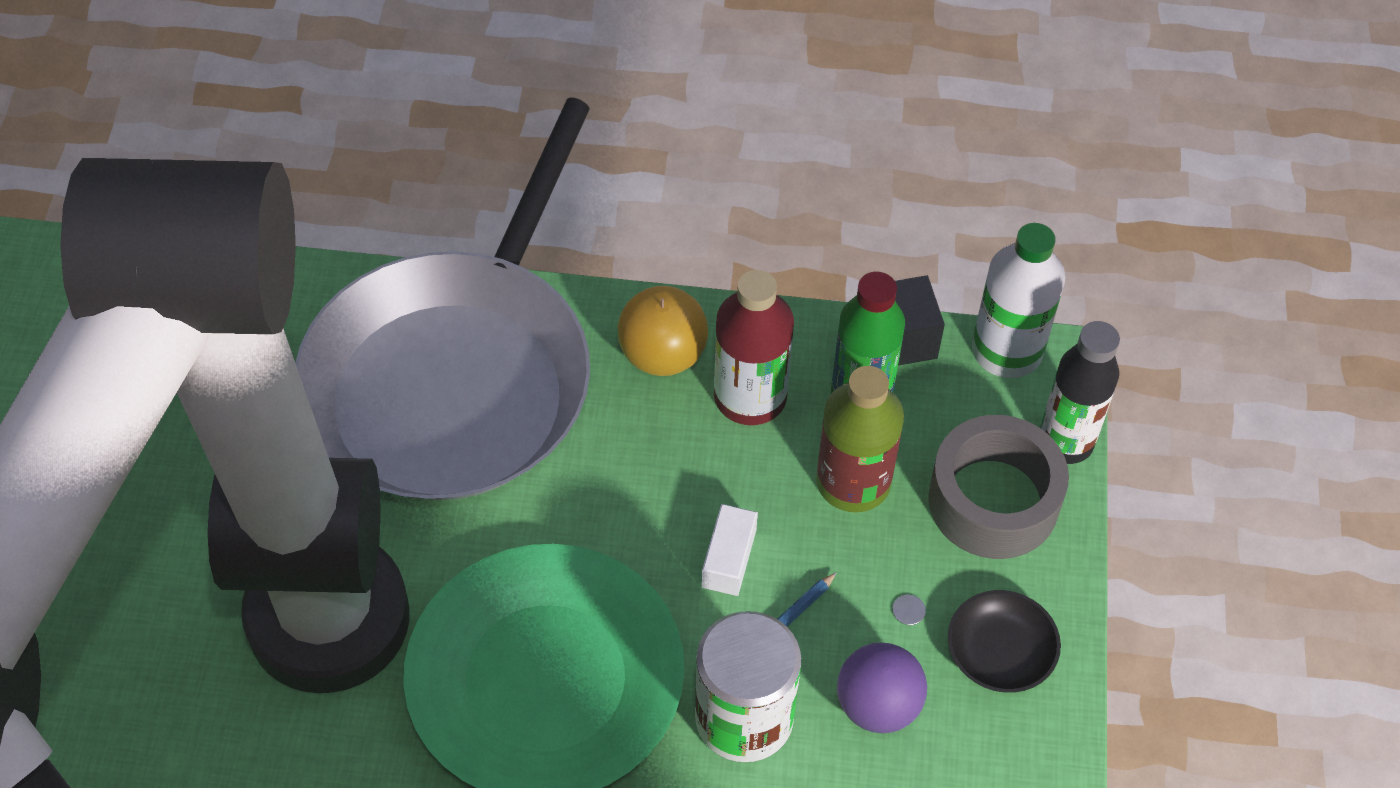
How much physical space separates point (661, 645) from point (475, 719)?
150mm

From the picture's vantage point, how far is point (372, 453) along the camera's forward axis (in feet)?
5.17

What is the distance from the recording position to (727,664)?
1363 millimetres

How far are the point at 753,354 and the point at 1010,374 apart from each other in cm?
24.6

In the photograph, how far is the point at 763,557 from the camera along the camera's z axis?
1533 millimetres

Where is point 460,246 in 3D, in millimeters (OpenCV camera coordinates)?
(-329, -202, 2658)

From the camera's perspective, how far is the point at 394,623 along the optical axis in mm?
1460

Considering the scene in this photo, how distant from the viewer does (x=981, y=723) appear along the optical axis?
1459 millimetres

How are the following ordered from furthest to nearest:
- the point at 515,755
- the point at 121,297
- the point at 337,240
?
1. the point at 337,240
2. the point at 515,755
3. the point at 121,297

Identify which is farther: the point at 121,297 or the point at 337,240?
the point at 337,240

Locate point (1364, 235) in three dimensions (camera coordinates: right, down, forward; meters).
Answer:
(0.922, -0.220, 2.687)

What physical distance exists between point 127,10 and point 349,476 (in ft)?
5.84

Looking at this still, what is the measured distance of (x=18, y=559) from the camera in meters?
1.05

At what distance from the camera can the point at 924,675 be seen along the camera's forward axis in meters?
1.43

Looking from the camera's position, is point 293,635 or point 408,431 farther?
point 408,431

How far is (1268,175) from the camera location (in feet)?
9.00

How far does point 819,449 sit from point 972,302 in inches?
44.11
